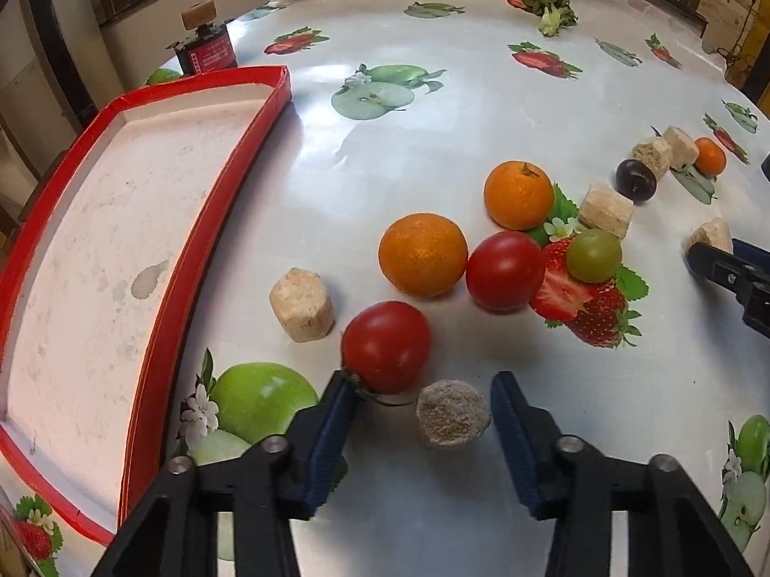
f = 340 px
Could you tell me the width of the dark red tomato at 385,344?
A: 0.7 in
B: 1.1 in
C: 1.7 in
B: 1.1 in

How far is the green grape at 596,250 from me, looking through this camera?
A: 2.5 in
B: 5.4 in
B: 5.4 in

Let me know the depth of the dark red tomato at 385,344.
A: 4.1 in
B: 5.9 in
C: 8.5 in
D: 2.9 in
A: 4.1 in

